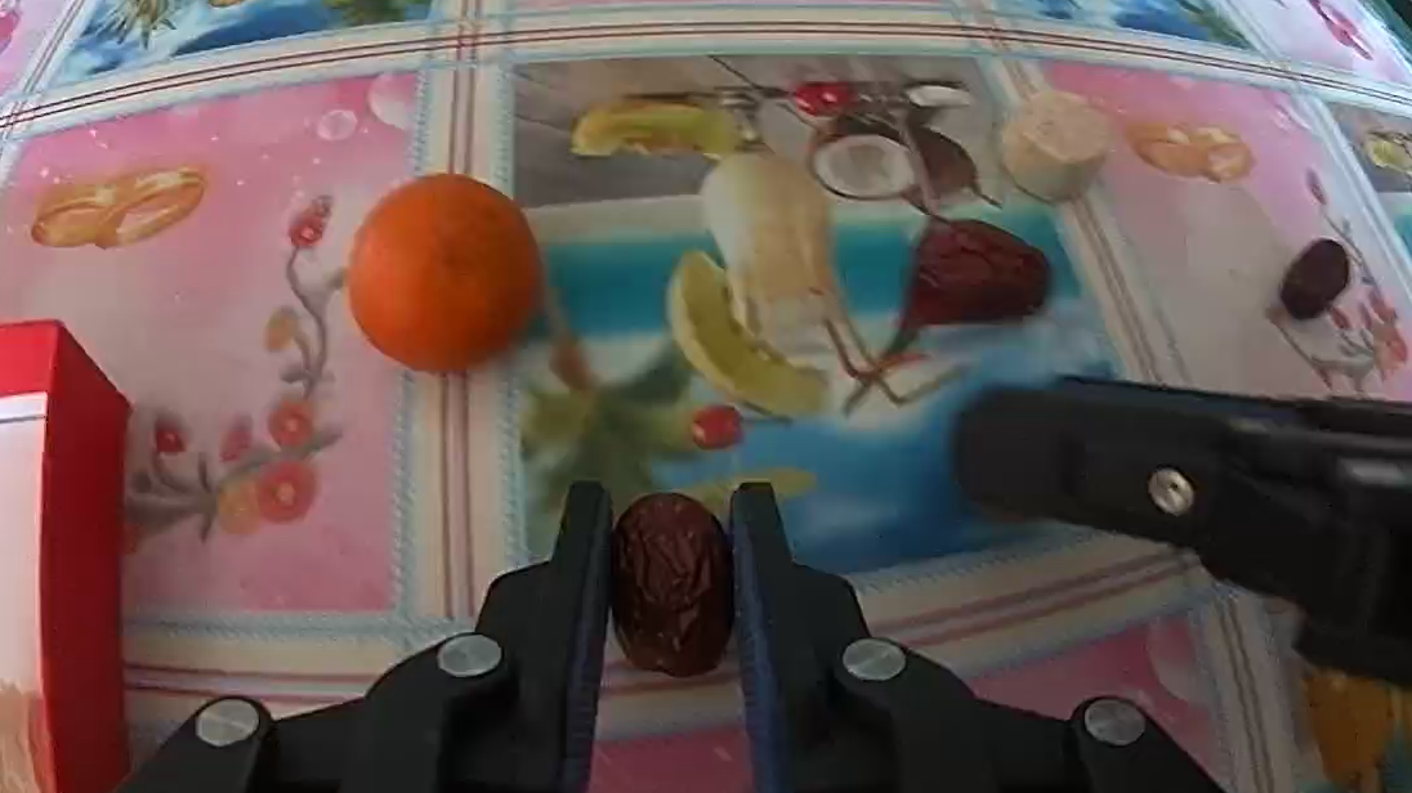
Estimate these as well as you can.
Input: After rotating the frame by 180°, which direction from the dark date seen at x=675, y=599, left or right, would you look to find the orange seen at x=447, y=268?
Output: Right.
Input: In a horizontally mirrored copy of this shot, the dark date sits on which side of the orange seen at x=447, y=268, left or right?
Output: Left.
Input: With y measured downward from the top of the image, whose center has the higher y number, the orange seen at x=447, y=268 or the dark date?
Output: The dark date.
